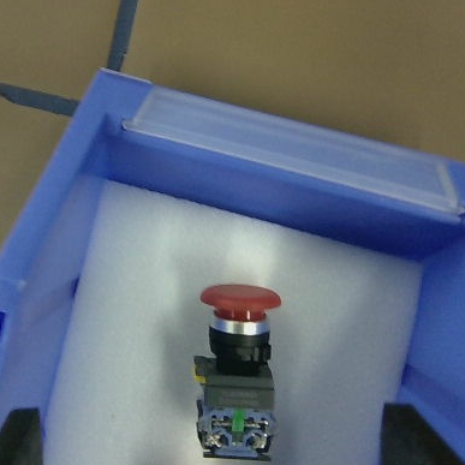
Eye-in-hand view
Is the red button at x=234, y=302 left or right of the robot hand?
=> right
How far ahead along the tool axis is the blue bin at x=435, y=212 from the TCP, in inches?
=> 3.7 in
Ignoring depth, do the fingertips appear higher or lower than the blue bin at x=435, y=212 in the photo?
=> lower
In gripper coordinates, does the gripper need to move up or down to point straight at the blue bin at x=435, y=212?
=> up
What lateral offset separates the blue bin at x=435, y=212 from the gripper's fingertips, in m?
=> right 0.107 m
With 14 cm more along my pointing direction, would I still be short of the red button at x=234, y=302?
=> no
